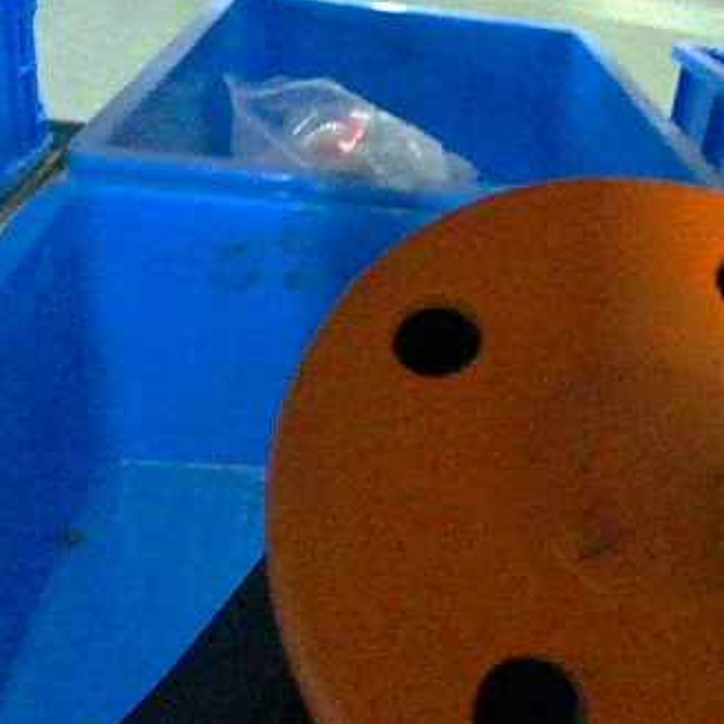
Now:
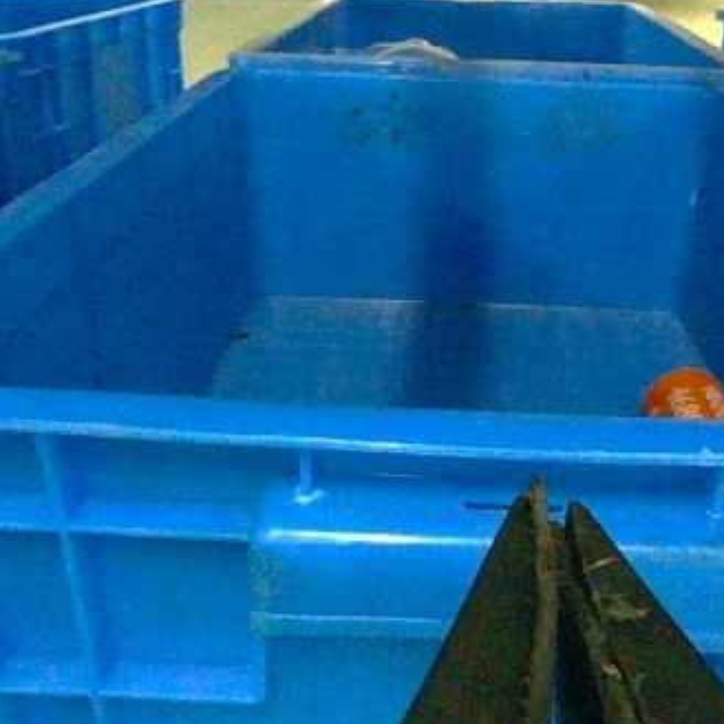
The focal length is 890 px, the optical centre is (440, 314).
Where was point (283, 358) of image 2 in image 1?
[127, 582]
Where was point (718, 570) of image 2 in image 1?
out of view
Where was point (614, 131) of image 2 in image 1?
hidden
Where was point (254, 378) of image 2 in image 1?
[84, 623]
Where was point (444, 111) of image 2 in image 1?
[358, 254]
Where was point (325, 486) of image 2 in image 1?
out of view
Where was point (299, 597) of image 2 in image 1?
out of view
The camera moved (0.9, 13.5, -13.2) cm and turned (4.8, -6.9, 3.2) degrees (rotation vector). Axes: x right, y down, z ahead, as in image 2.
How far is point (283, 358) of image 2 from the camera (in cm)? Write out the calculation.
In image 1: (127, 582)
Lens distortion: small
Corrected for the turn = (127, 582) rotated by (-4.8, 6.9, -3.2) degrees = (253, 669)
Shift in y = 669 - 358 = 311 px
Pixels from centre = 669 - 314 = 355 px
Depth = (focal length * move down - pixels from centre * move ahead) / shift = (890 * 13.5 - 355 * (-13.2)) / 311 = (12015 - (-4686)) / 311 = 16701 / 311 = 53.7 cm
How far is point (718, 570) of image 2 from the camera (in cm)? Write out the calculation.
In image 1: out of view, so can't triangulate
Estimated depth: about 17.3 cm
